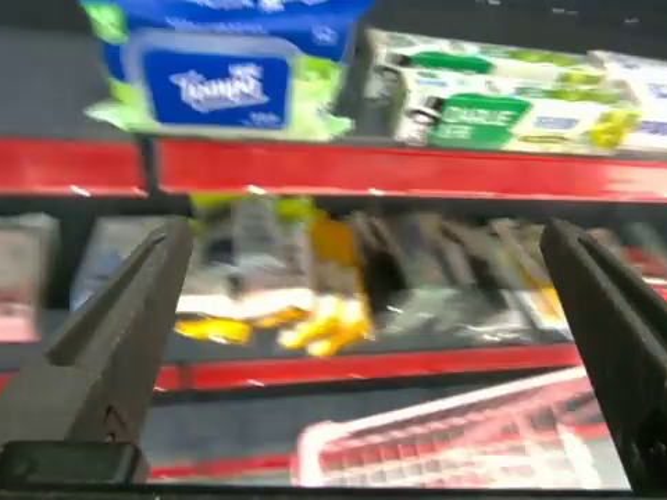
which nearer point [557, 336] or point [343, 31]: Point [343, 31].
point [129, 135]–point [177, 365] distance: 41.3 cm.
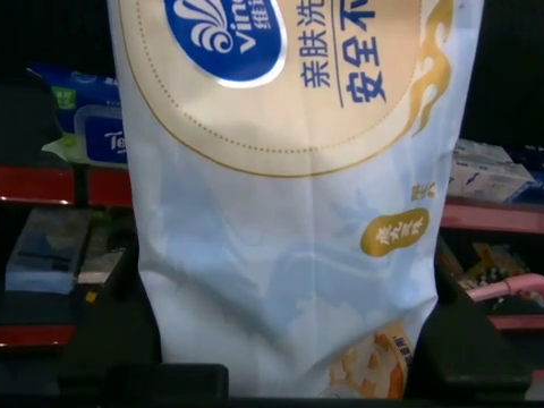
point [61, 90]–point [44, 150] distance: 9.8 cm.
